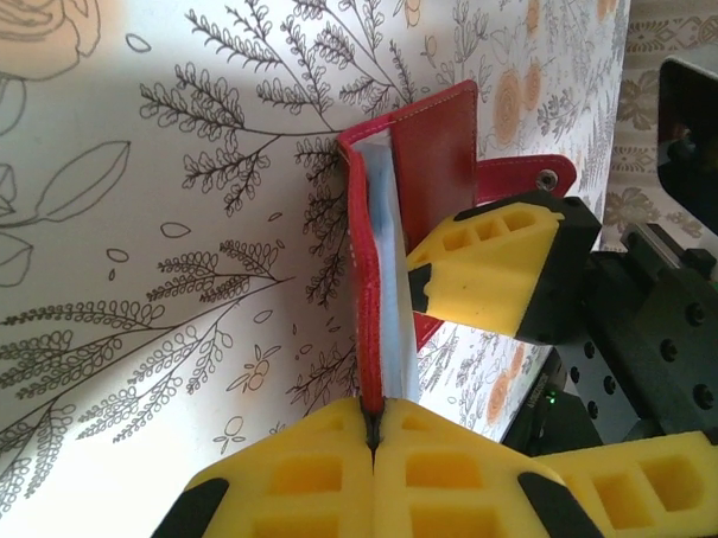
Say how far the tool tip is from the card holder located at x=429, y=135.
~4.1 in
